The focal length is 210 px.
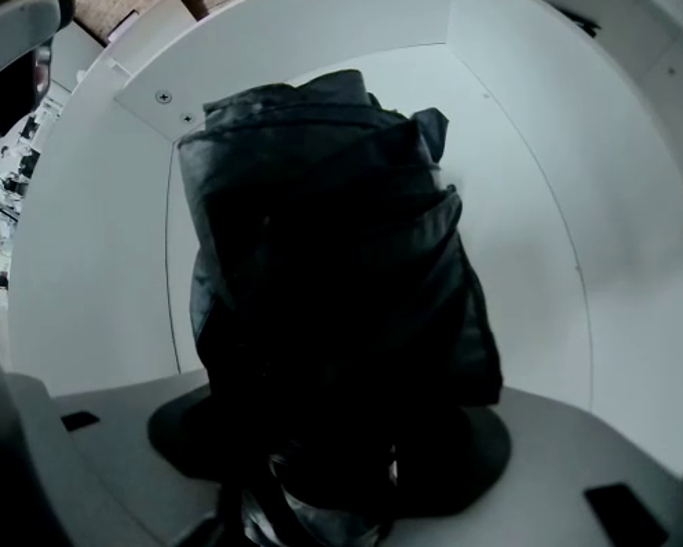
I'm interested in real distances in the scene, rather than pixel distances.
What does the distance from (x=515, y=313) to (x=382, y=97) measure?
0.168m

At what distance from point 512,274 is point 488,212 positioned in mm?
38

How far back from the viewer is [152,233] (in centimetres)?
14.1

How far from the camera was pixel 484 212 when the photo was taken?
105 mm

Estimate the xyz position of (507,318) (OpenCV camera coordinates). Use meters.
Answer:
(0.091, 0.026, 0.098)

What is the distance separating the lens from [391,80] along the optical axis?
124mm

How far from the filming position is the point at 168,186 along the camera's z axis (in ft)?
0.529

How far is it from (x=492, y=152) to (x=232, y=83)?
21.6cm

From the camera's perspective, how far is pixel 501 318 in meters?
0.098

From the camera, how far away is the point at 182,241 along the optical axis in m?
0.148

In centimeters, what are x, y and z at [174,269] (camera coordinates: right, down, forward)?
(-14.4, -0.2, 14.8)

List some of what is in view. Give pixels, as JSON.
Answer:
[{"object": "open white drawer", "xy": [574, 188]}, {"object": "folded black umbrella", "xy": [328, 258]}]

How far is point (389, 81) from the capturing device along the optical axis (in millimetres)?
124

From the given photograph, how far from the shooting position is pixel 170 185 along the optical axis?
161 millimetres

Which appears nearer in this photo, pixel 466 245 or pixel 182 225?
pixel 466 245

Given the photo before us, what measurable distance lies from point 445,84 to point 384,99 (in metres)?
0.051
